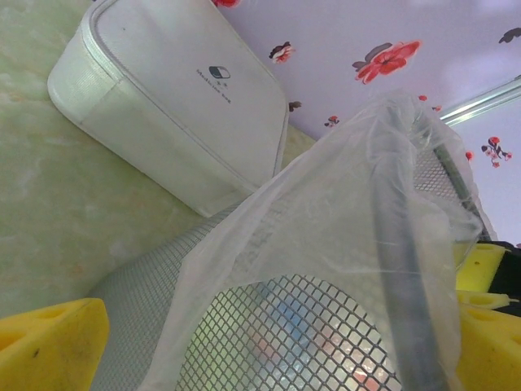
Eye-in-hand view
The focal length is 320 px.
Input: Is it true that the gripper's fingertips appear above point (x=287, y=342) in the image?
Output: Yes.
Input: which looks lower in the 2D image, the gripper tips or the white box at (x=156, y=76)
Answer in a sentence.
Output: The gripper tips are lower in the 2D image.
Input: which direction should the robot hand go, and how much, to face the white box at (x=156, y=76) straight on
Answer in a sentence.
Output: In the wrist camera view, aligning the jaws with the white box takes a move of 10.4 cm to the left and 2.3 cm up.
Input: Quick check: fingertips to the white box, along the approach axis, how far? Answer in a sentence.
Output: Along the gripper's pointing direction, the white box lies ahead of the fingertips by 24.7 cm.
